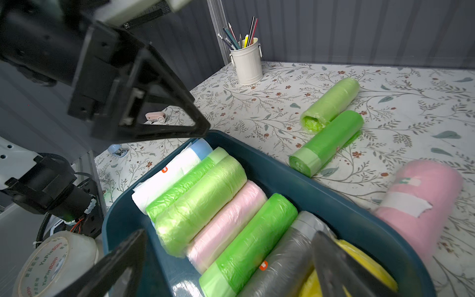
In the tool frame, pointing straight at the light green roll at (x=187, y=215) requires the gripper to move down.
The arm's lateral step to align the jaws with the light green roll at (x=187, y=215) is 5.4 centimeters to the left.
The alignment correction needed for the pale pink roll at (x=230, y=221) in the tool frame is 0.1 centimeters to the left and 9.7 centimeters down.
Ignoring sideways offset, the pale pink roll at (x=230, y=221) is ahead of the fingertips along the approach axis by 9.6 centimeters.
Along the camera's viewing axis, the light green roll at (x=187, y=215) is 20.5 centimeters out.
